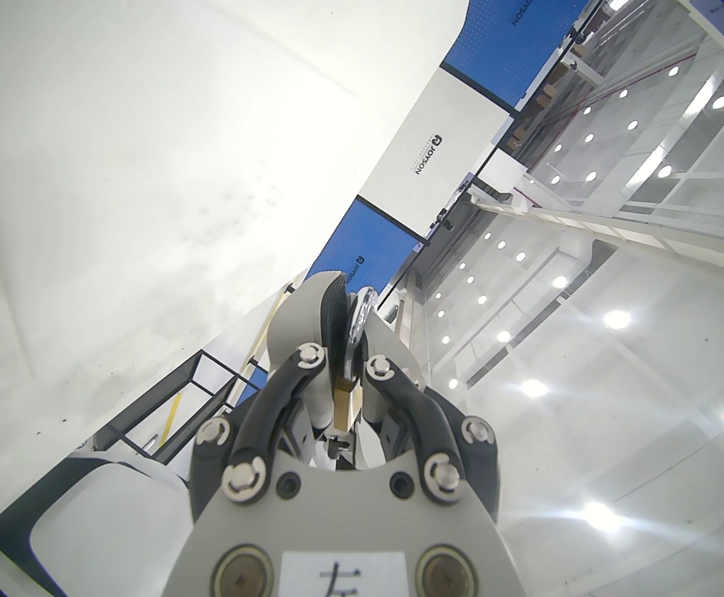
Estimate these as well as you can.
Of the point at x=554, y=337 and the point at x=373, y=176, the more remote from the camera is the point at x=554, y=337.
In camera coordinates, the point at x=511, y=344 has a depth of 8.67 meters.
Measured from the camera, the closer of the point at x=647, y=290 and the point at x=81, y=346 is the point at x=81, y=346.
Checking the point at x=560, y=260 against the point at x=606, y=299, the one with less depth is the point at x=606, y=299.
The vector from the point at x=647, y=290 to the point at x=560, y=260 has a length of 2.88 meters.
